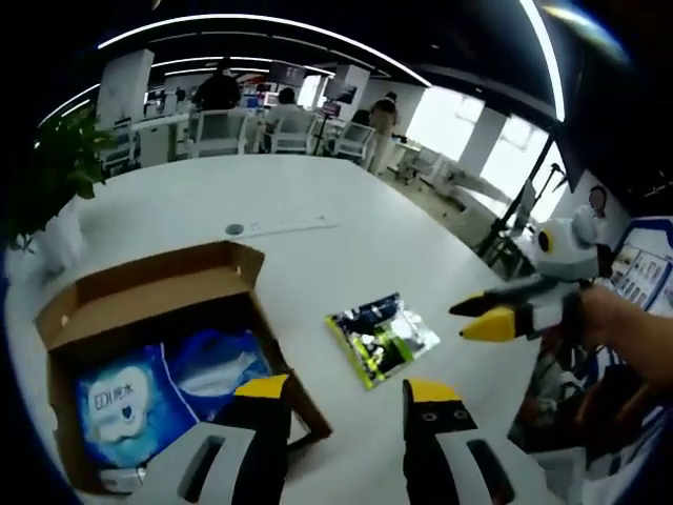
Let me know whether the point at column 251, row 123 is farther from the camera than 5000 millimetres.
no
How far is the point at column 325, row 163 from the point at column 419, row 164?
I get 378.4 centimetres.
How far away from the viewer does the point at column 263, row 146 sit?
Roughly 216.9 centimetres.
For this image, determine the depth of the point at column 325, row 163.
Roughly 92.0 centimetres from the viewpoint.
